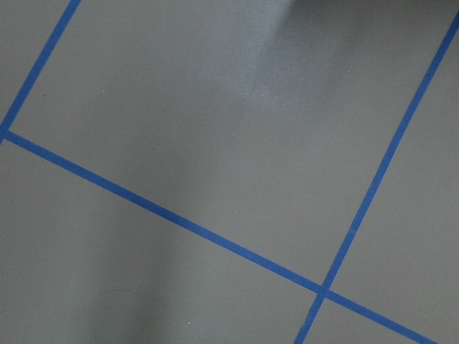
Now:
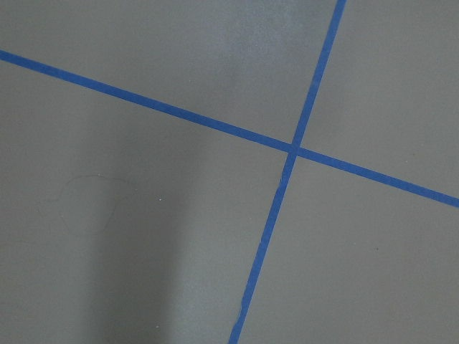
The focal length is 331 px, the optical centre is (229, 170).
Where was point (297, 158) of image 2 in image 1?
[325, 300]
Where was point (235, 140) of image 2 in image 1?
[269, 275]
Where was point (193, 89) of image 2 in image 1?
[236, 221]
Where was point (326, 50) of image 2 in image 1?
[367, 201]
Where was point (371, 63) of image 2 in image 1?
[407, 219]
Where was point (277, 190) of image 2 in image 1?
[300, 329]
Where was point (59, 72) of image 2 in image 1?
[111, 186]
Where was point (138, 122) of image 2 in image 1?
[179, 244]
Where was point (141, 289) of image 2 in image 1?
out of view
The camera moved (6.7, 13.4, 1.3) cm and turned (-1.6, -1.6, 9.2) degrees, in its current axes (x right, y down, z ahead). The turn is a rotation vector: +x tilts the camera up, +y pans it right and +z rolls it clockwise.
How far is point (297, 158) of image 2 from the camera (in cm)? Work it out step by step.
Same point in image 1: (325, 300)
Lens distortion: small
With the camera's turn undone = (325, 300) rotated by (1.6, 1.6, -9.2) degrees = (353, 273)
Parallax in y = 273 - 158 = 115 px
Pixels from centre = 273 - 170 = 103 px
Depth = (focal length * move down - pixels from centre * move ahead) / parallax = (331 * 13.4 - 103 * 1.3) / 115 = (4435.4 - 133.9) / 115 = 4301.5 / 115 = 37.4 cm
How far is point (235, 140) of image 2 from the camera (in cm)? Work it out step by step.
Same point in image 1: (269, 275)
Lens distortion: small
With the camera's turn undone = (269, 275) rotated by (1.6, 1.6, -9.2) degrees = (294, 257)
Parallax in y = 257 - 140 = 117 px
Pixels from centre = 257 - 170 = 87 px
Depth = (focal length * move down - pixels from centre * move ahead) / parallax = (331 * 13.4 - 87 * 1.3) / 117 = (4435.4 - 113.1) / 117 = 4322.3 / 117 = 36.9 cm
